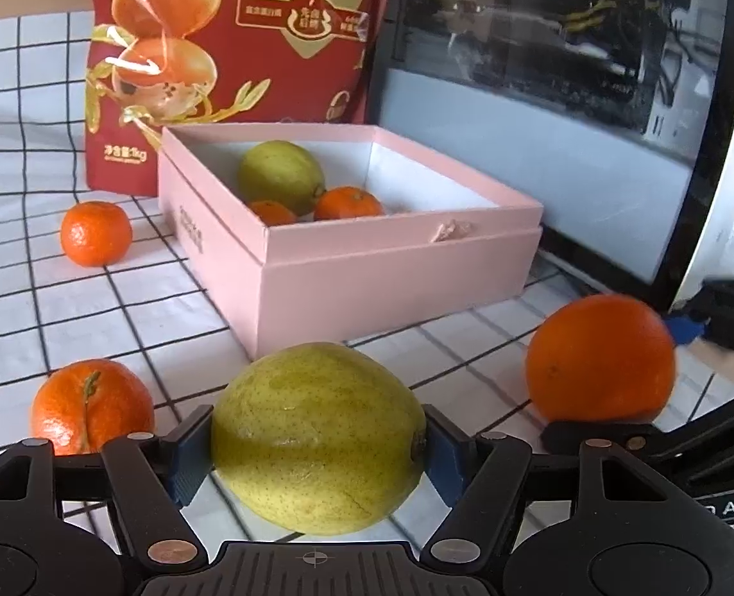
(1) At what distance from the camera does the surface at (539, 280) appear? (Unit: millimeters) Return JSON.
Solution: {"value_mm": 362}
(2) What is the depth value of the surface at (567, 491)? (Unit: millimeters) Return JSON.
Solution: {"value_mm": 89}
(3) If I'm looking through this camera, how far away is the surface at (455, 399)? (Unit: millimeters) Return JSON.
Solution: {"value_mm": 226}
